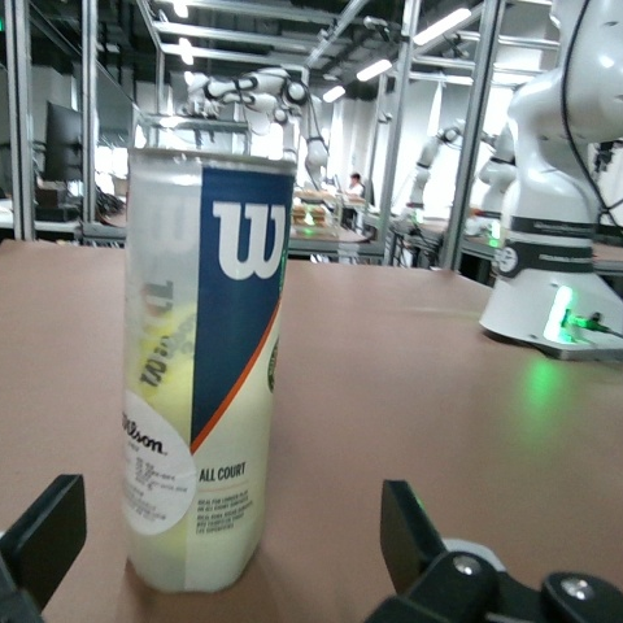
[request] How broad is the can (centimeters)?
[reply] 6.8
[request] Depth of the can from the viewer (centimeters)?
[reply] 20.1
